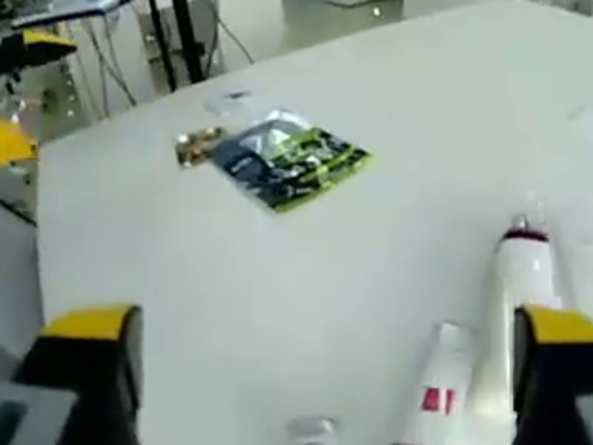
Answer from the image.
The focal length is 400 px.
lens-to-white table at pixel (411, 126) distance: 425 millimetres
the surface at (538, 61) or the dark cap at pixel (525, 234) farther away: The surface at (538, 61)
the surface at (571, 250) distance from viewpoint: 267 millimetres
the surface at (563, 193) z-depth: 313 millimetres
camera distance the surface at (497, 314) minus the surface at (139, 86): -1519 millimetres
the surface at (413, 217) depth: 323 millimetres
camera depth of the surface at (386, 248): 304 millimetres
